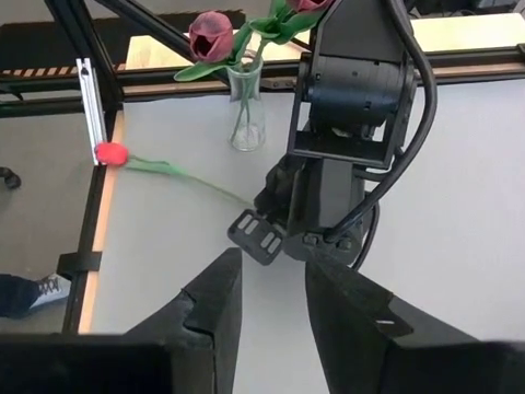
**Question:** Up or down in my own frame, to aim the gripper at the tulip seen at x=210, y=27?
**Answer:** Up

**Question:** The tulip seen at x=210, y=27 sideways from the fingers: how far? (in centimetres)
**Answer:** Left by 3.2 centimetres

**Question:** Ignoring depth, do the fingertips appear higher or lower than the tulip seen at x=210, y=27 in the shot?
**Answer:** Lower

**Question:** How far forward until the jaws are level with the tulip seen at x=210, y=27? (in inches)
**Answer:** 6.5 inches

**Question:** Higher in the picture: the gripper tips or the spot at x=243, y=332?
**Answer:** The gripper tips

